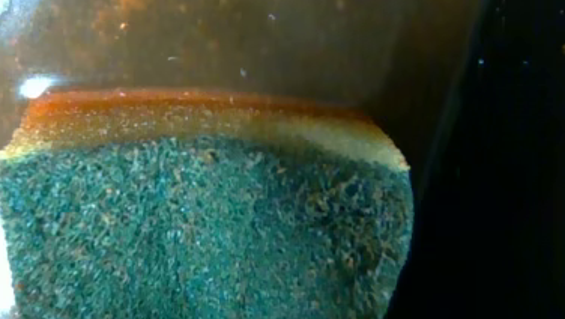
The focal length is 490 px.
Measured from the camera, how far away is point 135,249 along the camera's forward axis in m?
0.068

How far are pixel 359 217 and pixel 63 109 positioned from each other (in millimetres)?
49

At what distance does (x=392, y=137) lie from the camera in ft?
0.303

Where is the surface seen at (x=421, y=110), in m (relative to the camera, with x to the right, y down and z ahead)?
(0.025, -0.009, 0.092)

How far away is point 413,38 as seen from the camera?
0.285 ft

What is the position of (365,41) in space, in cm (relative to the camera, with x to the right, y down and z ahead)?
(1.4, -2.0, 8.5)

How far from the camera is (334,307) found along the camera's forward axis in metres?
0.077

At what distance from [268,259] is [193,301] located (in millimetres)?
14

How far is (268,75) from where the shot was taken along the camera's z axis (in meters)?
0.084

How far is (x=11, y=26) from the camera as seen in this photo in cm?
7.3

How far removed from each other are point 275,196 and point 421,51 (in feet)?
0.128

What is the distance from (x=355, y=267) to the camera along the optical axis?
75mm

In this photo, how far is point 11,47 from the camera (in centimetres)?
7.4

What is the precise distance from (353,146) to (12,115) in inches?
2.21

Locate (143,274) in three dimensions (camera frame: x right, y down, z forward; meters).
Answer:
(-0.021, 0.017, 0.070)

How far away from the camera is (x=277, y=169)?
0.069 metres

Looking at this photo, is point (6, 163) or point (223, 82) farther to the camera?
point (223, 82)

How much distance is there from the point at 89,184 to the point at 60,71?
2.5 cm
